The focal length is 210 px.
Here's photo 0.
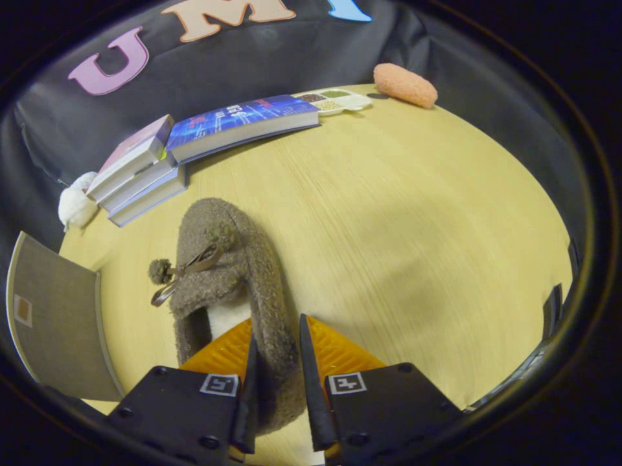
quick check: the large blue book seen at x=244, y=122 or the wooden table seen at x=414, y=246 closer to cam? the wooden table
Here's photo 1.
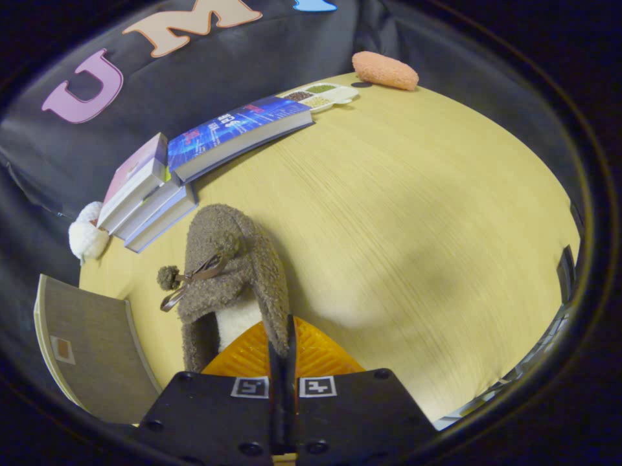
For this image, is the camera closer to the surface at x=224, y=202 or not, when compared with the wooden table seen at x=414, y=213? nope
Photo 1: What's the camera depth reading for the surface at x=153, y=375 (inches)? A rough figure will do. 7 in
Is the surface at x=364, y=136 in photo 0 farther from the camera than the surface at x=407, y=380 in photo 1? yep
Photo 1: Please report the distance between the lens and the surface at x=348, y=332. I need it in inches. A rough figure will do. 7 in
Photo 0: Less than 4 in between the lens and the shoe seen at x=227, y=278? nope
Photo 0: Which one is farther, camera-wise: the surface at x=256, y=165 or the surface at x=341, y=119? the surface at x=341, y=119
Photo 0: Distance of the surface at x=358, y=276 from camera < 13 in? yep
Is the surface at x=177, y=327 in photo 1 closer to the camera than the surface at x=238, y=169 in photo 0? yep
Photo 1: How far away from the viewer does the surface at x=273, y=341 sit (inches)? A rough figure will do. 4 in
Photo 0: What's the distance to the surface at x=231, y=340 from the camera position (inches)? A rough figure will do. 4 in
